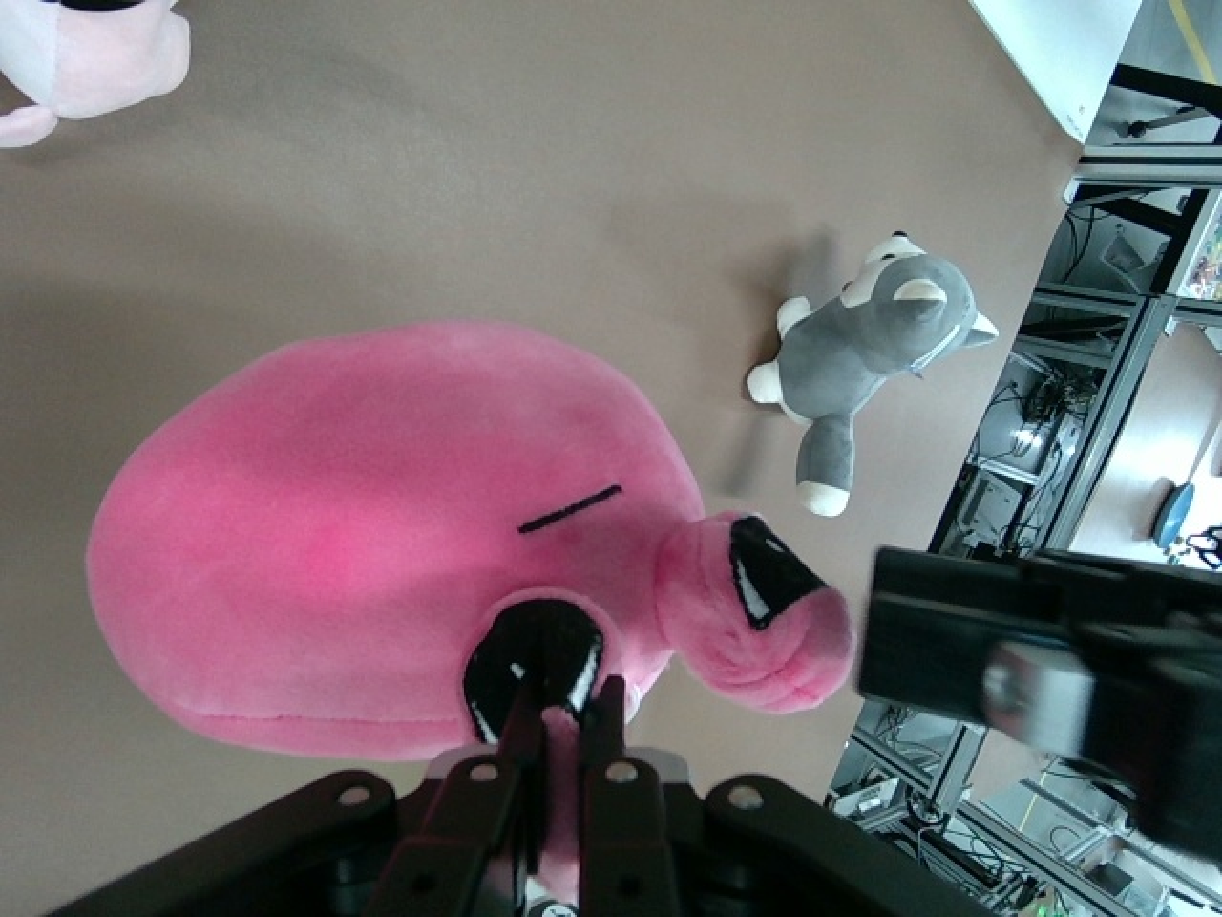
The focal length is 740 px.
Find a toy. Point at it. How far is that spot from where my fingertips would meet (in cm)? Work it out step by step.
Where the fingertips would meet: at (570, 746), depth ~ 16.4 cm
Toy: at (380, 554), depth ~ 17.8 cm
Ahead = object depth - fingertip depth = 17.8 - 16.4 = 1.4 cm
Right of the fingertips ~ -4.7 cm
Down from the fingertips ~ -4.1 cm
Straight-line distance = sqrt(ahead**2 + right**2 + down**2) = sqrt(1.4**2 + (-4.7)**2 + (-4.1)**2) = 6.4 cm
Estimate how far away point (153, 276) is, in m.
0.397
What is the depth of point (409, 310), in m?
0.493
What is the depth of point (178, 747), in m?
0.484
